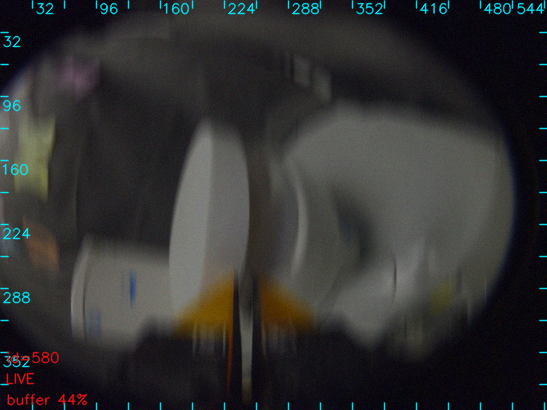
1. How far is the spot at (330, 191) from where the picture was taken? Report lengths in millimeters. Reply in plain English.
662 mm from the camera.
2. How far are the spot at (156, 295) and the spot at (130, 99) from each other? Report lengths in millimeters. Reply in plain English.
It comes to 935 mm.
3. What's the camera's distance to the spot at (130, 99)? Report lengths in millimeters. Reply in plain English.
Estimated at 498 mm.
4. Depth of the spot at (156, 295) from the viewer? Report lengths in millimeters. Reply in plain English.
Maybe 375 mm.
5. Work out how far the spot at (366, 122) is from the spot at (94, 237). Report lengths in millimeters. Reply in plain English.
Somewhere around 1549 mm.
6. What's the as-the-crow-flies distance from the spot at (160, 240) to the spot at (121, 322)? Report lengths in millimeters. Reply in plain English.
Estimated: 850 mm.
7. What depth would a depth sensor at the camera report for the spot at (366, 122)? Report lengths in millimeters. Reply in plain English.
Somewhere near 608 mm.
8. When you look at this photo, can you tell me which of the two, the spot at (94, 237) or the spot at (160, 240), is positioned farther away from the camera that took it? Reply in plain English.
The spot at (160, 240) is the farther one.
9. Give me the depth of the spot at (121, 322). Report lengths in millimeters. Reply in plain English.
226 mm from the camera.
